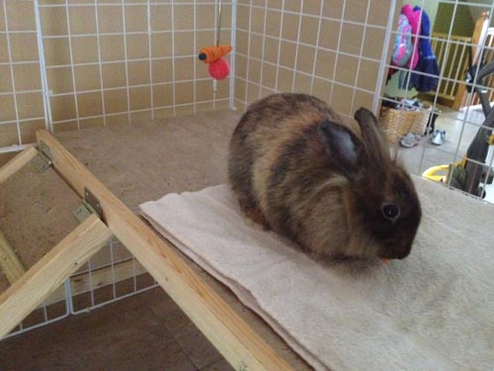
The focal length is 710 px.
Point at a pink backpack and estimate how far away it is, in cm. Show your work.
Position in the image: (402, 43)
Endpoints: (400, 66), (405, 16)
Apparent span = √((405 − 400)² + (66 − 16)²) = 50 px
Actual span ≈ 34.4 cm
Distance = focal length × actual span ÷ apparent span = 710 × 34.4 ÷ 50 = 488.5 cm
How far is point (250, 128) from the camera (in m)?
3.562
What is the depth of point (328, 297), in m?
3.028
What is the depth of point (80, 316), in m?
4.619
